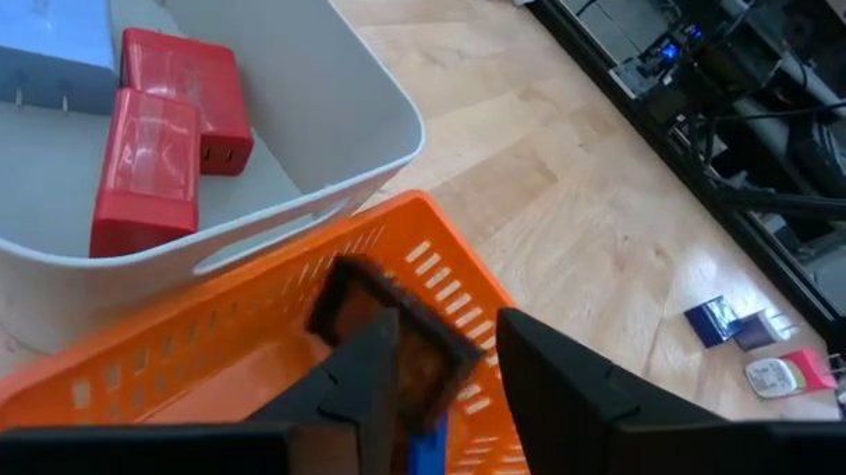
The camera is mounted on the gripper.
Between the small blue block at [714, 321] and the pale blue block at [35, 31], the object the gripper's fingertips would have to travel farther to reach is the small blue block.
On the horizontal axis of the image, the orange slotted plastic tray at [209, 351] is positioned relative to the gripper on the left.
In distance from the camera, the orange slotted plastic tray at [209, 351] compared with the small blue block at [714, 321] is closer.
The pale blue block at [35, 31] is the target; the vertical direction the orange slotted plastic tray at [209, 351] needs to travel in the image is up.
